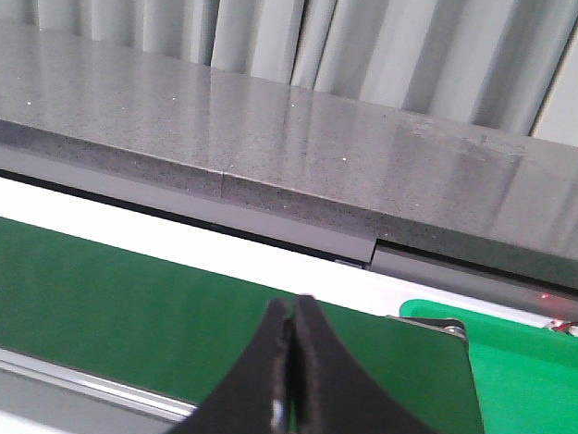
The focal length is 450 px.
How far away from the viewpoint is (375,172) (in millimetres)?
705

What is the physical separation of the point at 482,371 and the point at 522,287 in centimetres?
16.4

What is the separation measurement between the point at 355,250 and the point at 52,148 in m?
0.446

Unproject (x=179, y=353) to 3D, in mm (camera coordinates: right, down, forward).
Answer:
(-85, 106, 359)

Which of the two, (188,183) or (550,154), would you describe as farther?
(550,154)

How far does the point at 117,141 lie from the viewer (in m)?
0.636

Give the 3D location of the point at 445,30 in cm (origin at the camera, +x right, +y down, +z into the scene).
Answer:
(34.6, -41.4, 101.0)

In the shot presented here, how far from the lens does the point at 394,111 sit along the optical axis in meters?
1.073

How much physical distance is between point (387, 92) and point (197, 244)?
27.22 inches

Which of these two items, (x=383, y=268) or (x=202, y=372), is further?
(x=383, y=268)

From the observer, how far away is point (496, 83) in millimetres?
1050

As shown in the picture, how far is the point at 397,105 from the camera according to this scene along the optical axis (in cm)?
108.9

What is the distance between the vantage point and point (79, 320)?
370mm

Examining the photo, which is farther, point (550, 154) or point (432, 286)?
point (550, 154)

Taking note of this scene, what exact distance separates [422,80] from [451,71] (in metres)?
0.070

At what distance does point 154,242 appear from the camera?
59.6cm

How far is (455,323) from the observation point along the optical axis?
44.7 cm

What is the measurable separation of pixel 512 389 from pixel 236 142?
0.489 m

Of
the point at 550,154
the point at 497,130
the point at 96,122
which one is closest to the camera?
the point at 96,122

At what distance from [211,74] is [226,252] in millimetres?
622

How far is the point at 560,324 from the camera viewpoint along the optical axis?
585 millimetres

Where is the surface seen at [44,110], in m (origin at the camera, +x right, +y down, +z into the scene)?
(-0.369, -0.161, 0.690)

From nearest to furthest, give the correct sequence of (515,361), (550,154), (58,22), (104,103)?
(515,361)
(104,103)
(550,154)
(58,22)
